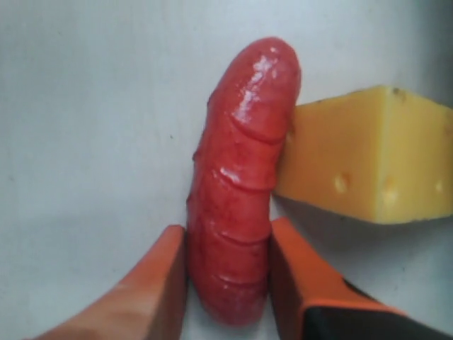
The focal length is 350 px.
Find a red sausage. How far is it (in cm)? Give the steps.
Position in the image: (244, 142)
Endpoints: (194, 171), (274, 184)
Apparent size = sqrt((274 - 194)**2 + (184 - 171)**2) = 81 px
Physical size ~ 2.6 cm
Depth = focal length * physical size / apparent size = 350 * 2.6 / 81 = 11.2 cm
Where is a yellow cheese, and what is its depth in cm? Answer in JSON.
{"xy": [361, 156], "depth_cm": 9.1}
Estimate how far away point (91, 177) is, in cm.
13.2
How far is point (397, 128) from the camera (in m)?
0.088
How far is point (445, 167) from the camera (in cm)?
10.4
